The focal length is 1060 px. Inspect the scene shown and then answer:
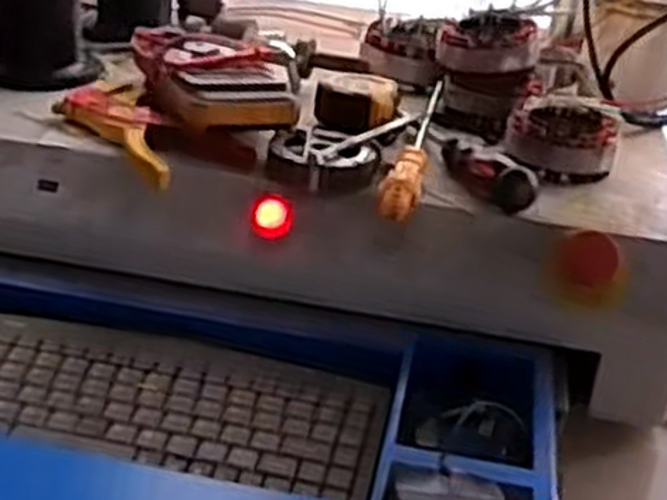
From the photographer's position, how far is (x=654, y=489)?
762 mm

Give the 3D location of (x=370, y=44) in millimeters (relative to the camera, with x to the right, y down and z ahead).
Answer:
(34, -192, 994)

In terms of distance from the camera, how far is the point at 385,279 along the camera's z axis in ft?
2.422

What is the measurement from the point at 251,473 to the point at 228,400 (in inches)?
2.68

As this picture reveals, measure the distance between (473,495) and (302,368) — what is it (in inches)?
7.82

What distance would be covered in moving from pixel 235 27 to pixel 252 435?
45.5 cm

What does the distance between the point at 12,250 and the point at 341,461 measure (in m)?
0.305

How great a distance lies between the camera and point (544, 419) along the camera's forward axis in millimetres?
665

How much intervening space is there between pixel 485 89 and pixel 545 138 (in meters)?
0.140

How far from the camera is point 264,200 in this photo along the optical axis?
740 millimetres

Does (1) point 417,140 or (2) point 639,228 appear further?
(1) point 417,140

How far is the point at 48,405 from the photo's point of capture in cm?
65.5

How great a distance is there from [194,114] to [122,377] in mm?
205

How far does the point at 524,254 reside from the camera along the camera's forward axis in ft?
2.371

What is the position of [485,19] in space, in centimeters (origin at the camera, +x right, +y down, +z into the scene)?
(13.3, -20.3, 93.4)

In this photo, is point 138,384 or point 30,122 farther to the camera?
point 30,122

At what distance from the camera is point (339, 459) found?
633mm

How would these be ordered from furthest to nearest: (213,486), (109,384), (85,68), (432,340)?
(85,68) → (432,340) → (109,384) → (213,486)

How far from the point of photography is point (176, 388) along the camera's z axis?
67.7cm

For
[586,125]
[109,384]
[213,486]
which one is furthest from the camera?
[586,125]

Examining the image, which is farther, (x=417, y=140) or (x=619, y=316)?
(x=417, y=140)

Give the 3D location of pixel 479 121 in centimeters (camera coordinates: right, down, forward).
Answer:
(12.8, -11.4, 93.5)

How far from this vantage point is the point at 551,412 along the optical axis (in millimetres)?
672
